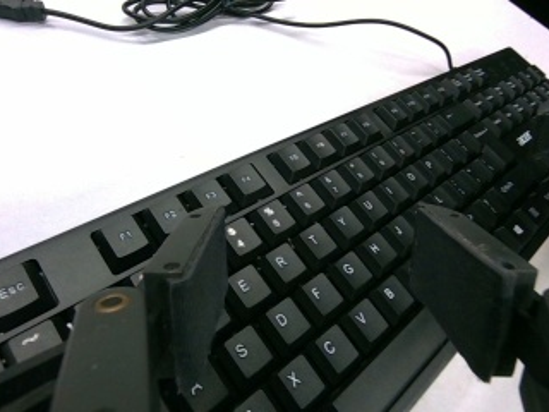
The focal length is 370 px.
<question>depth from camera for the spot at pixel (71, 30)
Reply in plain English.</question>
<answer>The estimated depth of the spot at pixel (71, 30) from the camera is 22.5 cm.</answer>
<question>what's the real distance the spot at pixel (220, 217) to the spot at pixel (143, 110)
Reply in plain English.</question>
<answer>Measured point to point, the spot at pixel (220, 217) and the spot at pixel (143, 110) are 13.3 cm apart.</answer>
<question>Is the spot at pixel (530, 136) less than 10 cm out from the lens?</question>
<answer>no</answer>
